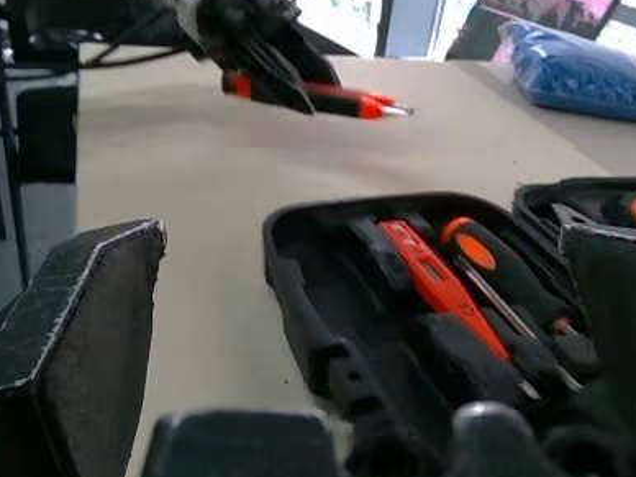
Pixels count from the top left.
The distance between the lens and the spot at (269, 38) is 43.0 centimetres.
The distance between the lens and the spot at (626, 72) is 60.5 centimetres.
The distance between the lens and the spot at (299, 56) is 44.1 centimetres.
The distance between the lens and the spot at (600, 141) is 55.8 centimetres.
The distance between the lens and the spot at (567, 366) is 25.7 centimetres.
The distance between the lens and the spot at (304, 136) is 46.3 centimetres.
